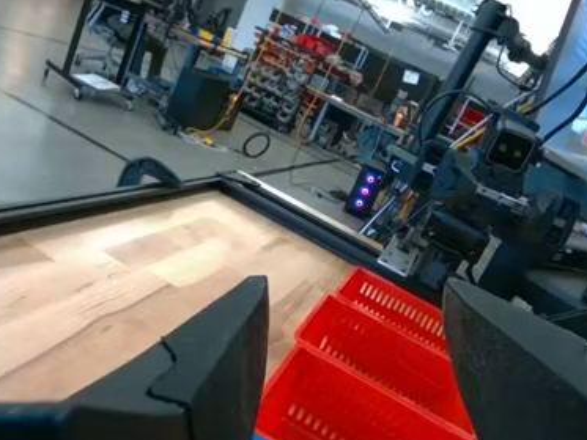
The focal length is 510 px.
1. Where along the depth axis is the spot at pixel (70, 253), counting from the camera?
The depth is 44.2 cm.
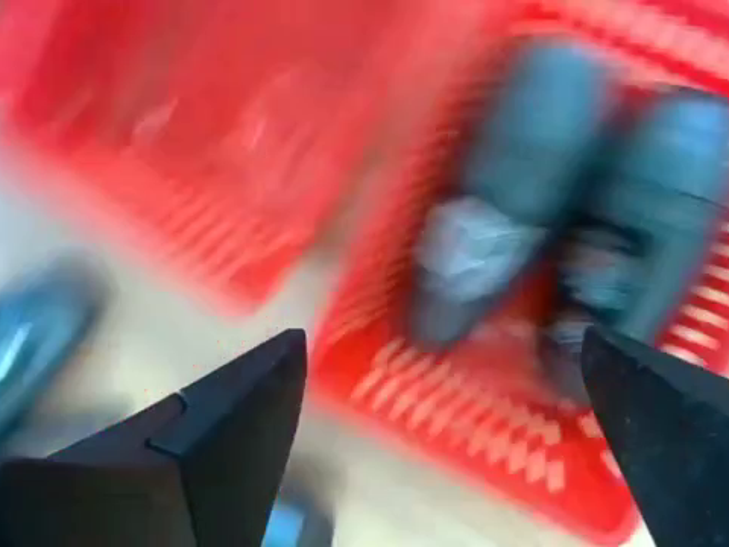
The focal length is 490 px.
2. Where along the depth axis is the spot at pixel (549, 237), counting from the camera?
The depth is 15.7 cm.
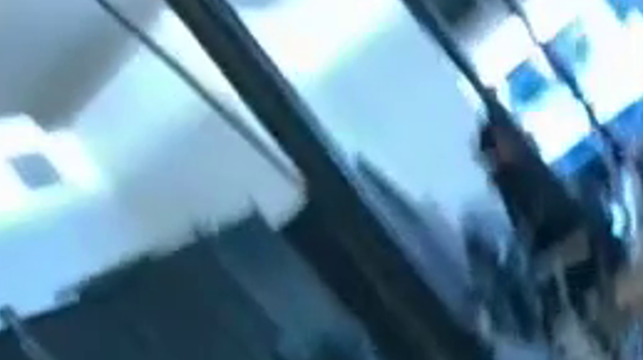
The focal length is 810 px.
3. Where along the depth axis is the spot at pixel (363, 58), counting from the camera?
The depth is 421.1 cm.
